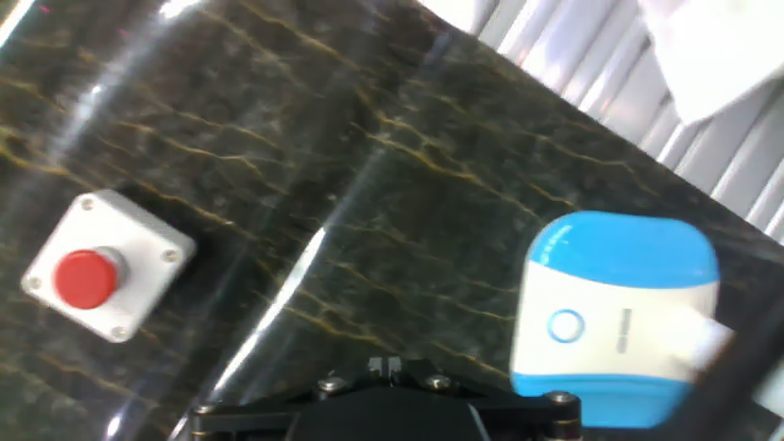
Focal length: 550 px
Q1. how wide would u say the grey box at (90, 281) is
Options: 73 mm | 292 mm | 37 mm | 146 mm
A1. 73 mm

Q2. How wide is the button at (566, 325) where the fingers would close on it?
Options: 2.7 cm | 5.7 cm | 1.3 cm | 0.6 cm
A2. 2.7 cm

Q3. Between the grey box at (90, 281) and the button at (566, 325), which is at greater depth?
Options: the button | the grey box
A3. the button

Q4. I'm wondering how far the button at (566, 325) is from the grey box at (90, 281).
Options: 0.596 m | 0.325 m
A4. 0.325 m

